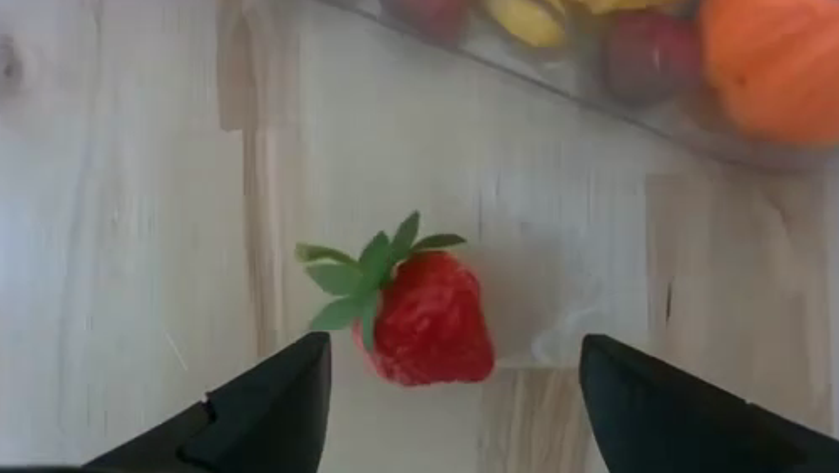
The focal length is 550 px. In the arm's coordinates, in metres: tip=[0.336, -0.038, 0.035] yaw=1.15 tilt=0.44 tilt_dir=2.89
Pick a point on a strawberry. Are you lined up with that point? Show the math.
Strawberry: at (426, 318)
Going straight down, the gripper lands at: (458, 350)
Gap right in the picture: about -0.006 m
Gap up in the picture: about 0.007 m
Picture right, in the arm's axes = (cos(yaw), sin(yaw)) = (cos(1.15), sin(1.15)) = (0.408, 0.913)
Picture up, in the arm's axes = (-sin(yaw), cos(yaw)) = (-0.913, 0.408)
Move = gap right * picture right + gap up * picture up = -0.006 * (0.408, 0.913) + 0.007 * (-0.913, 0.408) = (-0.009, -0.003) m
Goal = tip + move = (0.336, -0.038) + (-0.009, -0.003) = (0.327, -0.041) m
Length of the move = sqrt((-0.009)^2 + (-0.003)^2) = 0.009 m
Lined up (within 0.02 m)? 0.009 < 0.02, so yes
